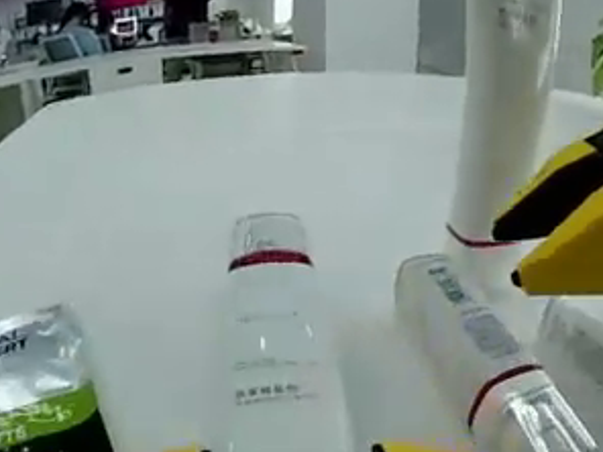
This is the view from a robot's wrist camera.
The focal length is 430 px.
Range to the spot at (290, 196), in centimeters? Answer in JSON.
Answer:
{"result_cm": 41.4}
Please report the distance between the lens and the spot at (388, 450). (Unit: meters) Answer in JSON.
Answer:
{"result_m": 0.099}
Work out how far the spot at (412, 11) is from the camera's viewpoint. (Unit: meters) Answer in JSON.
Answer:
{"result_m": 2.512}
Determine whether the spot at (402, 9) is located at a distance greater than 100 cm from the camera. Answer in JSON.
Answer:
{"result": true}
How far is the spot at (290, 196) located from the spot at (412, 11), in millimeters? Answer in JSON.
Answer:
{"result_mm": 2622}
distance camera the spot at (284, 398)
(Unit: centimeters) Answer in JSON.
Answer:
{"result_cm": 11.0}
